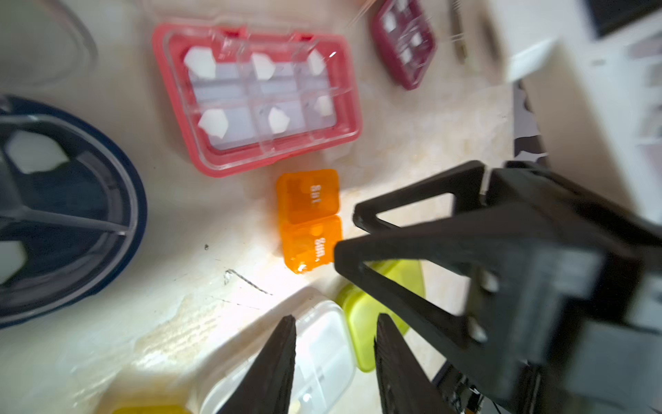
farther of point x=294, y=241 and point x=343, y=397:
Point x=343, y=397
